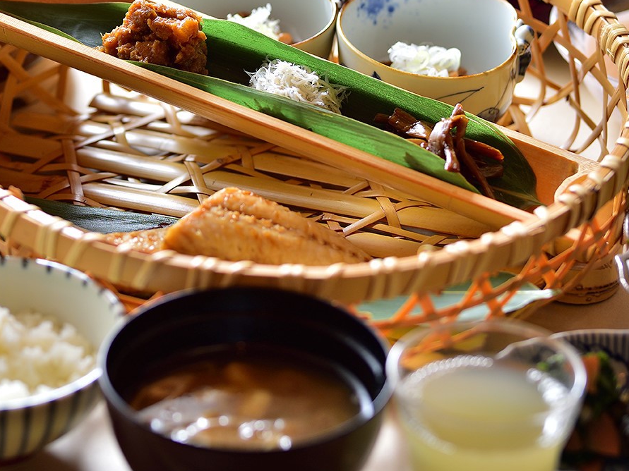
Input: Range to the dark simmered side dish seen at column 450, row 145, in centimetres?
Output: 62.0cm
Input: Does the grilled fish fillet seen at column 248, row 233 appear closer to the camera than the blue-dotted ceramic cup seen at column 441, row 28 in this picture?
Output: yes
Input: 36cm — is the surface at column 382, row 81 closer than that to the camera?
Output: no
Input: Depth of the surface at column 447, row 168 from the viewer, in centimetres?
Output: 60.5cm
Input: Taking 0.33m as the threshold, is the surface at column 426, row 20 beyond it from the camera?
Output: yes
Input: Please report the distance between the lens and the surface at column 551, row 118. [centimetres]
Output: 75.8cm
